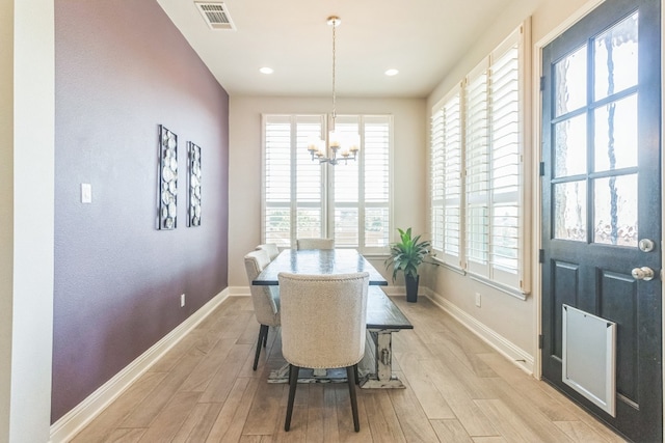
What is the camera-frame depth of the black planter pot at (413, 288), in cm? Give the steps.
Edge pixels: (412, 275), (410, 302)
Physical size parallel to the image plane ≈ 37.9 cm
Size in the image = √((412 − 410)² + (302 − 275)²) = 27 px
Focal length ≈ 330 px
Distance = focal length × physical size ÷ size in the image = 330 × 37.9 ÷ 27 = 463.2 cm
